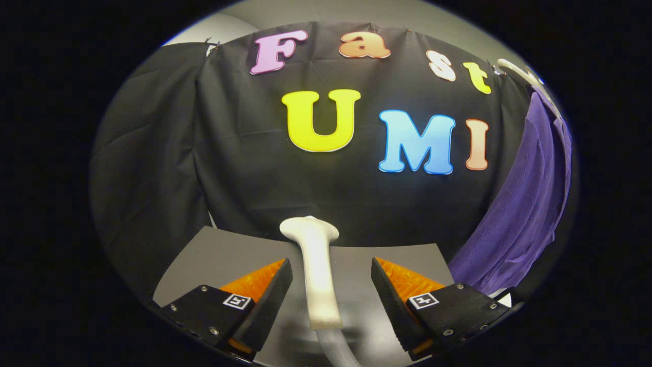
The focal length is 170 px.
(1) Determine whether the white garment steamer at <317, 271> is located at a distance greater than 37cm from the camera. Answer yes or no.
Solution: No.
(2) Determine whether the grey table at <213, 256> is located at a distance greater than 10cm from the camera. Answer yes or no.
Solution: Yes.
(3) Determine whether pixel <225, 126> is located at a distance greater than 25cm from the camera. Answer yes or no.
Solution: Yes.
(4) Determine whether pixel <263, 103> is located at a distance greater than 100cm from the camera. Answer yes or no.
Solution: No.
